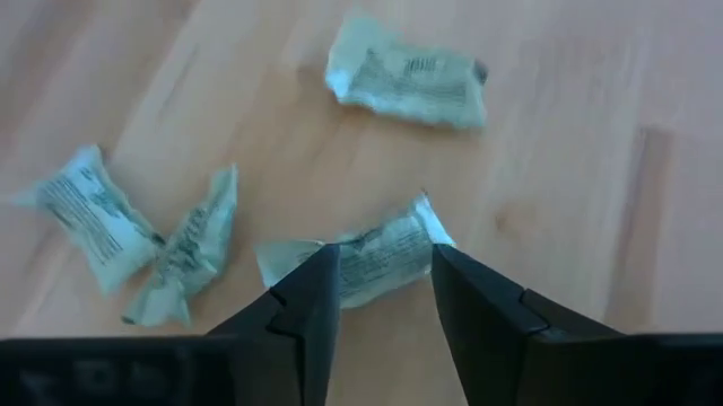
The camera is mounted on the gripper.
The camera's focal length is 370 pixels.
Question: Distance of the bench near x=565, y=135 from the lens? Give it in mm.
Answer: About 123 millimeters

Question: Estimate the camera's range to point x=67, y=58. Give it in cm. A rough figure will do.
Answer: About 15 centimeters

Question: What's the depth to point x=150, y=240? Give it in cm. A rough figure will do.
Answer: About 12 centimeters

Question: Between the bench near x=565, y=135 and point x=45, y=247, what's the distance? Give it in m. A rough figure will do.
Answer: About 0.18 meters

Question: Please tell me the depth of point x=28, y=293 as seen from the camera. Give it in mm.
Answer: About 125 millimeters

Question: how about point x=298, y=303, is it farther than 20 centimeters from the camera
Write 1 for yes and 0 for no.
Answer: 0

